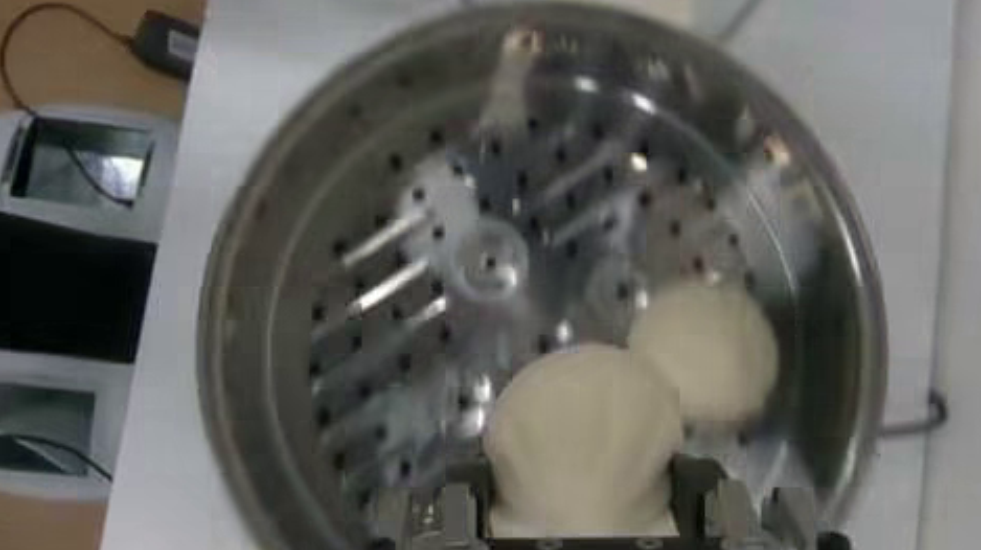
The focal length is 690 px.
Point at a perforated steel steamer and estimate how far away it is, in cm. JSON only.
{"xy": [542, 159], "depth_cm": 37.5}
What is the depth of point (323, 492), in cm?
34.5
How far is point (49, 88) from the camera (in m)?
1.22
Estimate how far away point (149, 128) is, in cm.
101.0
